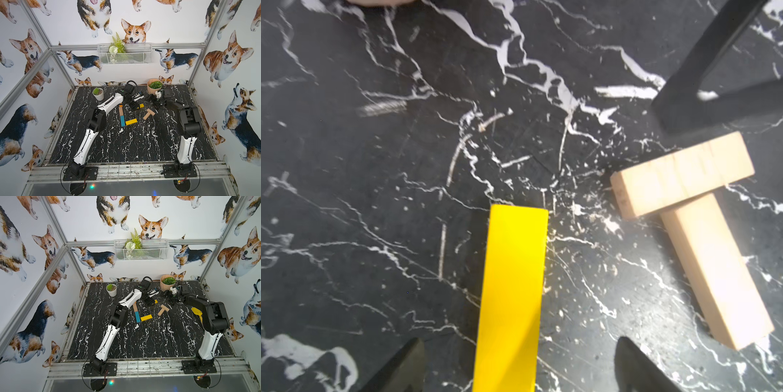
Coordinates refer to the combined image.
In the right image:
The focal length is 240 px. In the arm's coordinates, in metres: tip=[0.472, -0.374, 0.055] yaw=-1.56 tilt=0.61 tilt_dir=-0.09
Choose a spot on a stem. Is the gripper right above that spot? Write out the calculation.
Stem: at (716, 268)
Going straight down, the gripper lands at: (522, 349)
Error right in the image: about 0.105 m
Error up in the image: about 0.027 m
Image right, in the arm's axes = (cos(yaw), sin(yaw)) = (cos(-1.56), sin(-1.56)) = (0.011, -1.000)
Image up, in the arm's axes = (-sin(yaw), cos(yaw)) = (1.000, 0.011)
Move = error right * image right + error up * image up = 0.105 * (0.011, -1.000) + 0.027 * (1.000, 0.011) = (0.028, -0.105) m
Goal = tip + move = (0.472, -0.374) + (0.028, -0.105) = (0.500, -0.479) m
Length of the move = sqrt(0.028^2 + (-0.105)^2) = 0.109 m
Lined up (within 0.02 m)? 0.109 >= 0.02, so no
